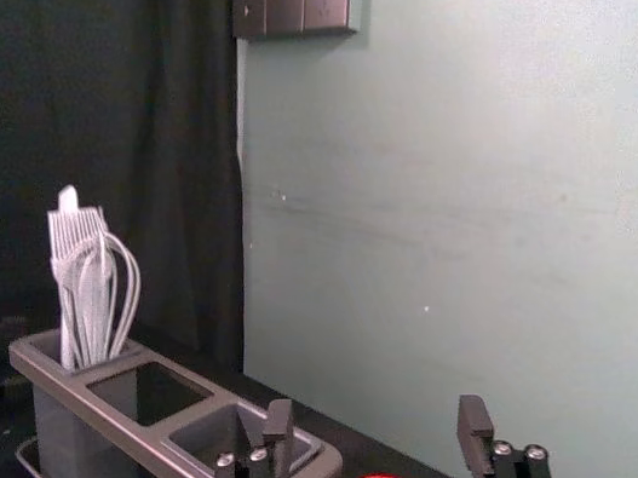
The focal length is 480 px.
**Question:** How far is the spot at pixel [32, 286] from me, looking through this camera (meters)? No need to be exact. Return JSON.
**Answer:** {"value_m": 0.85}

**Question:** How far from the spot at pixel [57, 119] is the spot at pixel [30, 96] (meters)? No need to be exact. Return JSON.
**Answer:** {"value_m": 0.05}

**Question:** How far are the spot at pixel [30, 155] and the spot at pixel [32, 286] from each other (meters)? No need to be exact. Return JSON.
**Answer:** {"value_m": 0.23}

**Question:** nearer the camera? the spot at pixel [526, 234] or the spot at pixel [30, 96]
Return JSON.
**Answer:** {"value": "spot at pixel [526, 234]"}

**Question:** Are the camera and the spot at pixel [86, 52] separated by more than 0.4 m? Return JSON.
**Answer:** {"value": true}

**Question:** Estimate the camera's range to the spot at pixel [30, 155]. (Unit: meters) No need to be exact. Return JSON.
**Answer:** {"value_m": 0.79}

**Question:** If you measured straight from the spot at pixel [1, 471] to the spot at pixel [526, 234] with a ruler, what would you get (meters)? No need to be exact. Return JSON.
**Answer:** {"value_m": 0.64}

